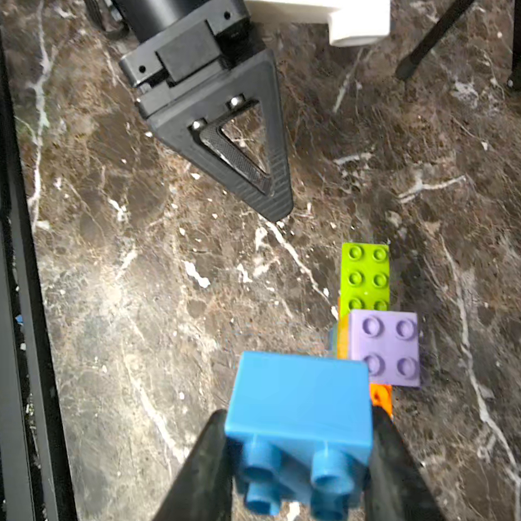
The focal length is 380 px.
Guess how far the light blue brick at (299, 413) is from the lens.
about 8.2 centimeters
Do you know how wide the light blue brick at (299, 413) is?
about 3.1 centimeters
